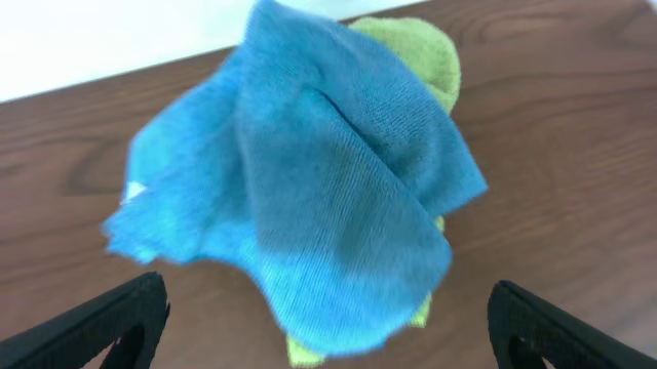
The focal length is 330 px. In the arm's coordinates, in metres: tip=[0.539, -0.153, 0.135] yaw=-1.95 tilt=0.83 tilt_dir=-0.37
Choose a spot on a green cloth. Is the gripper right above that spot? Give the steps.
Green cloth: at (418, 42)
Where the gripper would land: (326, 311)
Offset right in the image ≈ 0.063 m
Offset up in the image ≈ 0.179 m
Image right, in the arm's axes = (cos(yaw), sin(yaw)) = (cos(-1.95), sin(-1.95)) = (-0.370, -0.929)
Image up, in the arm's axes = (-sin(yaw), cos(yaw)) = (0.929, -0.370)
Move = offset right × image right + offset up × image up = 0.063 × (-0.370, -0.929) + 0.179 × (0.929, -0.370) = (0.143, -0.125) m
Goal = tip + move = (0.539, -0.153) + (0.143, -0.125) = (0.682, -0.278) m
Length of the move = √(0.143² + (-0.125)²) = 0.190 m
Lined up (within 0.02 m)? 0.190 ≥ 0.02, so no
